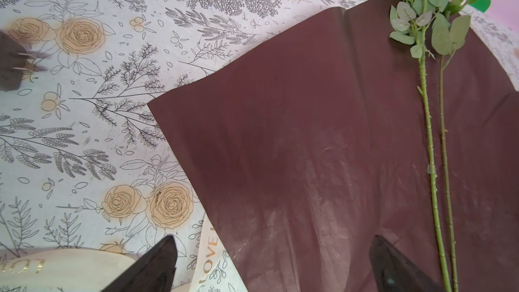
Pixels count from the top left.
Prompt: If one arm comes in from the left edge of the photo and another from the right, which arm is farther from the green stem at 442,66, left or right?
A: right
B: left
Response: B

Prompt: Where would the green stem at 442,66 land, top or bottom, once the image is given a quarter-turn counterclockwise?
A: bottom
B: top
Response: B

